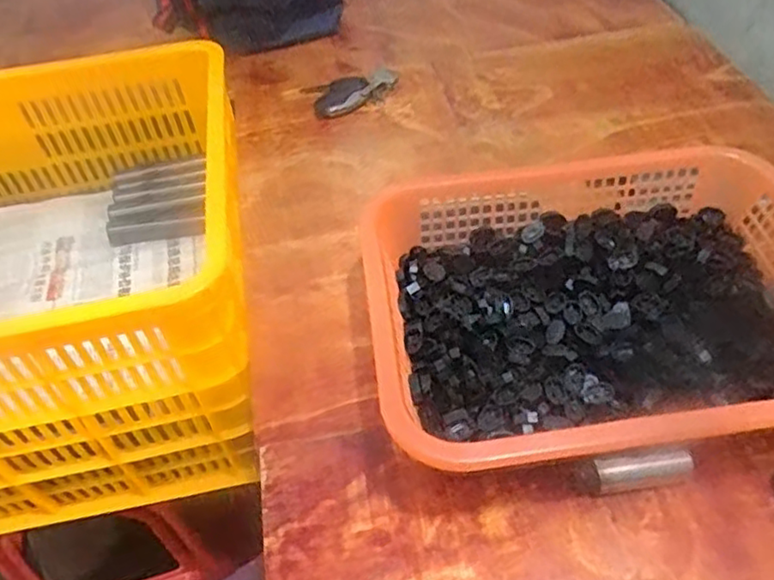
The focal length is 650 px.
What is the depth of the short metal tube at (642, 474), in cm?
44.1
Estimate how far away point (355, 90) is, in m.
0.767
